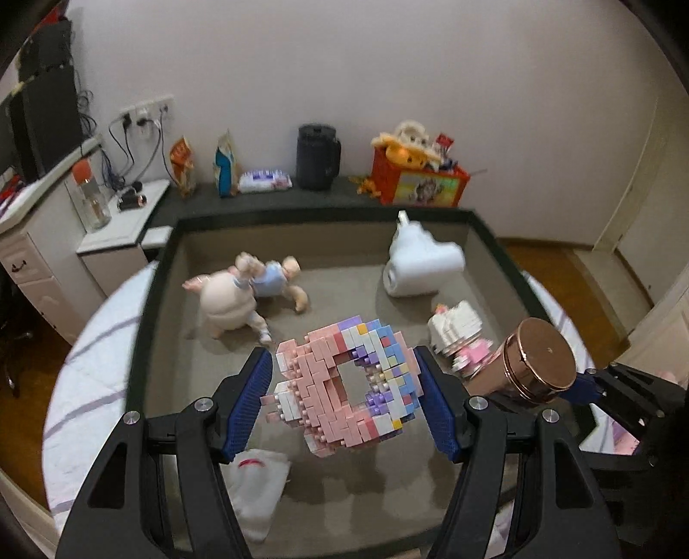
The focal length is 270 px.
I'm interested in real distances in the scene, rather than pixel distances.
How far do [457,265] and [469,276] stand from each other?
7.6 centimetres

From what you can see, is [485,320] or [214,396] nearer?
[214,396]

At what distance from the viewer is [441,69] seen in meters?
0.710

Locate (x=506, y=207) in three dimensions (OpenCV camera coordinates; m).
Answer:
(1.005, -0.455, 1.305)

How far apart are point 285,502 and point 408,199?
933 millimetres

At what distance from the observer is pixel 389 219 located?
0.746 ft

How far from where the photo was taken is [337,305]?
0.693 feet

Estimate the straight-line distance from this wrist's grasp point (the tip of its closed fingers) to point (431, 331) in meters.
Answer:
0.086

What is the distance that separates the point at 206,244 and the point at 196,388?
11.9 centimetres

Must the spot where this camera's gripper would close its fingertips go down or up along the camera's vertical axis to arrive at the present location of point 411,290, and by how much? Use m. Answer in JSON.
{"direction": "up", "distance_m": 0.029}

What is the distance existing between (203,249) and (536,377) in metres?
0.248

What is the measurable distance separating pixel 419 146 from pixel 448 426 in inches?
32.84

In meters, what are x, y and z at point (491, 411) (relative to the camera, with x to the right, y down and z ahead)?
(0.049, 0.041, 0.066)

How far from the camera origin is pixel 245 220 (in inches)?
7.98

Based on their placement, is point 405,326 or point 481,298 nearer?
point 405,326

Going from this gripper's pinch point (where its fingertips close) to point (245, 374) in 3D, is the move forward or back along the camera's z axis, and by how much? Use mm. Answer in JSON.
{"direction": "back", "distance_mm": 39}

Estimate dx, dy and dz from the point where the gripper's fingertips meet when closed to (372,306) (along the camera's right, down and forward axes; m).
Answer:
(0.028, -0.016, 0.084)

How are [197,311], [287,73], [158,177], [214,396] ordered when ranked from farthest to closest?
[158,177]
[287,73]
[197,311]
[214,396]

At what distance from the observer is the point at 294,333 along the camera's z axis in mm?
190

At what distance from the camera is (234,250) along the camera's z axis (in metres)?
0.215

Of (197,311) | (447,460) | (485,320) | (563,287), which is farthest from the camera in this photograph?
(563,287)

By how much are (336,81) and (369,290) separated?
87.6cm

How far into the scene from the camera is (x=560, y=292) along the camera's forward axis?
1.358 meters

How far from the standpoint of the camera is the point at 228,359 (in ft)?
0.557

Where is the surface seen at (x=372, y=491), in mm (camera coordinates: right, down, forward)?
(21, 125, 121)

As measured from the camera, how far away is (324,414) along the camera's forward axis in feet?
0.281
